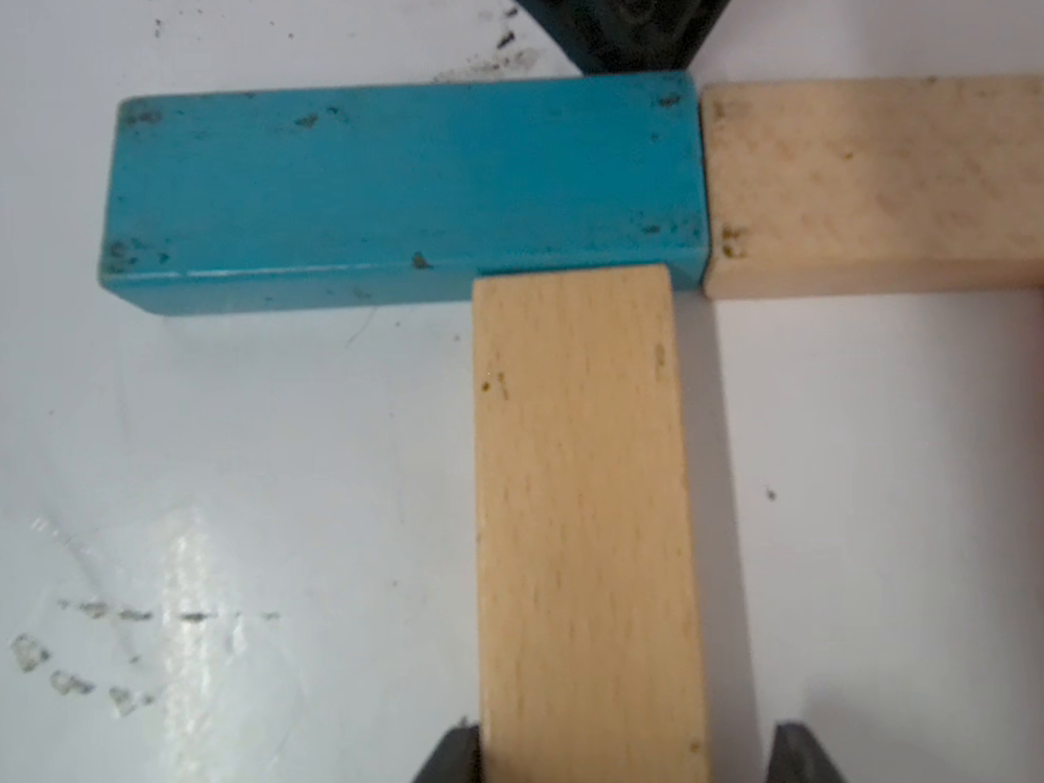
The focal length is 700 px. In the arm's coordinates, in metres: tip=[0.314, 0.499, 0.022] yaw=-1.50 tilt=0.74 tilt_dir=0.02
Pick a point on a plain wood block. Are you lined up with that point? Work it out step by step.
Plain wood block: at (591, 620)
Going straight down, the gripper lands at: (626, 773)
Offset right in the image: about -0.006 m
Offset up in the image: about 0.019 m
Image right, in the arm's axes = (cos(yaw), sin(yaw)) = (cos(-1.50), sin(-1.50)) = (0.071, -0.997)
Image up, in the arm's axes = (-sin(yaw), cos(yaw)) = (0.997, 0.071)
Move = offset right * image right + offset up * image up = -0.006 * (0.071, -0.997) + 0.019 * (0.997, 0.071) = (0.019, 0.007) m
Goal = tip + move = (0.314, 0.499) + (0.019, 0.007) = (0.333, 0.506) m
Distance to move = sqrt(0.019^2 + 0.007^2) = 0.02025 m
Lined up (within 0.02 m)? 0.02025 >= 0.02, so no
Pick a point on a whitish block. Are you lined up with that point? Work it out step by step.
Whitish block: at (988, 182)
Going straight down, the gripper lands at: (626, 773)
Offset right in the image: about 0.055 m
Offset up in the image: about 0.079 m
Image right, in the arm's axes = (cos(yaw), sin(yaw)) = (cos(-1.50), sin(-1.50)) = (0.071, -0.997)
Image up, in the arm's axes = (-sin(yaw), cos(yaw)) = (0.997, 0.071)
Move = offset right * image right + offset up * image up = 0.055 * (0.071, -0.997) + 0.079 * (0.997, 0.071) = (0.083, -0.049) m
Goal = tip + move = (0.314, 0.499) + (0.083, -0.049) = (0.397, 0.450) m
Distance to move = sqrt(0.083^2 + (-0.049)^2) = 0.096 m
Lined up (within 0.02 m)? 0.096 >= 0.02, so no
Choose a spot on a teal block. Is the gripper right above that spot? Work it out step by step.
Teal block: at (403, 192)
Going straight down, the gripper lands at: (626, 773)
Offset right in the image: about -0.034 m
Offset up in the image: about 0.076 m
Image right, in the arm's axes = (cos(yaw), sin(yaw)) = (cos(-1.50), sin(-1.50)) = (0.071, -0.997)
Image up, in the arm's axes = (-sin(yaw), cos(yaw)) = (0.997, 0.071)
Move = offset right * image right + offset up * image up = -0.034 * (0.071, -0.997) + 0.076 * (0.997, 0.071) = (0.073, 0.039) m
Goal = tip + move = (0.314, 0.499) + (0.073, 0.039) = (0.387, 0.538) m
Distance to move = sqrt(0.073^2 + 0.039^2) = 0.083 m
Lined up (within 0.02 m)? 0.083 >= 0.02, so no
